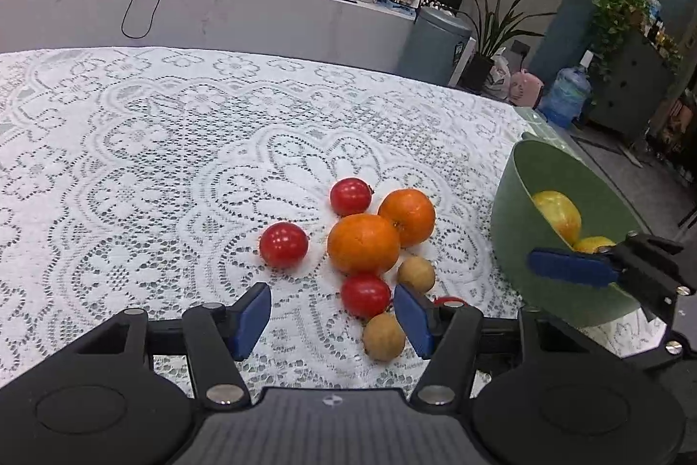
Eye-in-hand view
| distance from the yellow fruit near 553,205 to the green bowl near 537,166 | 0.057 m. |
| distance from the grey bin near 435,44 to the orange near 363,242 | 1.408 m. |
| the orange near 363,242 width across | 0.046 m. |
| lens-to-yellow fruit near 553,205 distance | 0.284 m. |
